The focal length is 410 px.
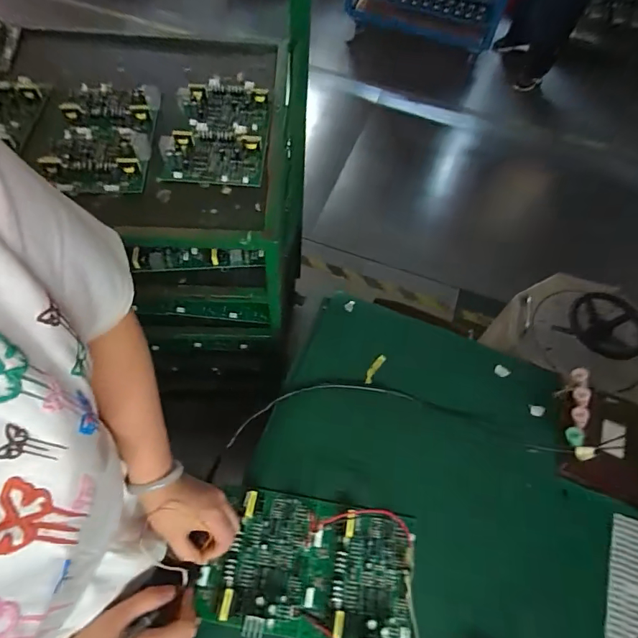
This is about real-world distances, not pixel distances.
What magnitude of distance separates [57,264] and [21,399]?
0.302 feet

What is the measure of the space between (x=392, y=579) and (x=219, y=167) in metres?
0.620

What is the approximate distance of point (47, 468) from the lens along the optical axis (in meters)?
0.249

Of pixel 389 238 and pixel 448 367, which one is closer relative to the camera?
pixel 448 367

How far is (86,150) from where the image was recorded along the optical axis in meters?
0.642

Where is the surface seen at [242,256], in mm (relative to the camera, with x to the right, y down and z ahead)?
(-133, -109, 718)

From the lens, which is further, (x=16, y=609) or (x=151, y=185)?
(x=151, y=185)

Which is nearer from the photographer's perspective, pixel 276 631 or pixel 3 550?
pixel 3 550

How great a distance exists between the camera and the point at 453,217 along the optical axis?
2.118m

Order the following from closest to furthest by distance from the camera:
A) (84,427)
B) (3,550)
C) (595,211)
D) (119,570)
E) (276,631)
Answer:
(3,550), (84,427), (119,570), (276,631), (595,211)

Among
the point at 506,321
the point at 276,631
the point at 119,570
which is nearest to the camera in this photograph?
the point at 119,570

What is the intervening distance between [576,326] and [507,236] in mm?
1304

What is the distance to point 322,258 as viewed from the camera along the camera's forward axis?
1727 mm

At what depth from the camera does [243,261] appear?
0.722m

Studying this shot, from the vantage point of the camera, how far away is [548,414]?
2.071ft

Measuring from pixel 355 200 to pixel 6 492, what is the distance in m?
2.156

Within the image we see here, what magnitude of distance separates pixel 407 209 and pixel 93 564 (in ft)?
6.902

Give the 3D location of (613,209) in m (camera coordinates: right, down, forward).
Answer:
(1.347, -0.501, 1.893)

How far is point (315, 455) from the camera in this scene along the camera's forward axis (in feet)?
1.949

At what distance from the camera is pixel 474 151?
214.4cm

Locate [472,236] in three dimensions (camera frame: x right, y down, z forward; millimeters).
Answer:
(792, -428, 2139)

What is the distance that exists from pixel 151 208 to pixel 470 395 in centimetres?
55.6

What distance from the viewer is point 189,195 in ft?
2.016
